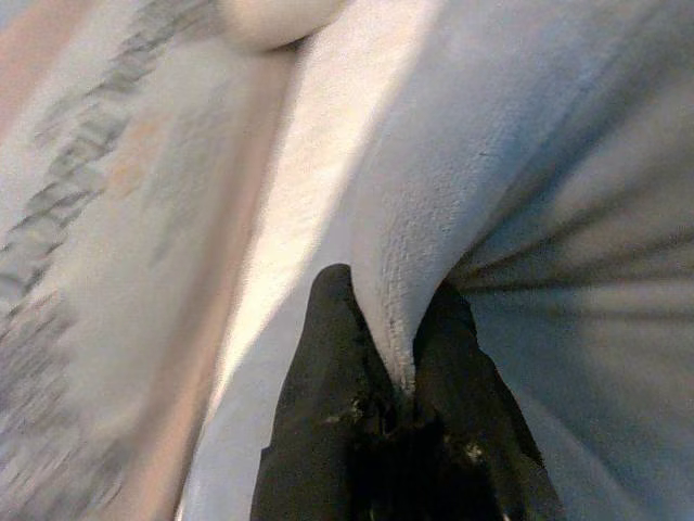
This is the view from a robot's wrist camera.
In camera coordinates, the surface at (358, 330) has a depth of 6.5 centimeters.
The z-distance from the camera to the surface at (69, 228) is 61.0 centimeters.
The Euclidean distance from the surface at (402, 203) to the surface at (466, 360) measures 2.5 centimeters.
